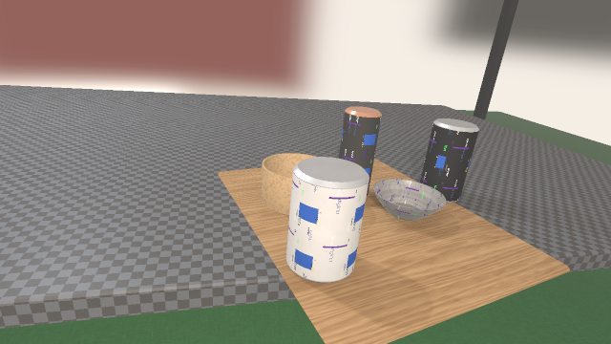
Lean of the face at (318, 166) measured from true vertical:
90 deg
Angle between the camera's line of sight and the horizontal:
22 deg
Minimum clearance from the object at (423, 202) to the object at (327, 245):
0.099 m
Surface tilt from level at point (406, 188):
51 deg
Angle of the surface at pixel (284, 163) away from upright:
0 deg
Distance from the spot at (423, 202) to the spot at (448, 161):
0.071 m
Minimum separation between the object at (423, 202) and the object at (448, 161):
0.022 m
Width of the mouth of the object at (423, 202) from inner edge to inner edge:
0.099 m
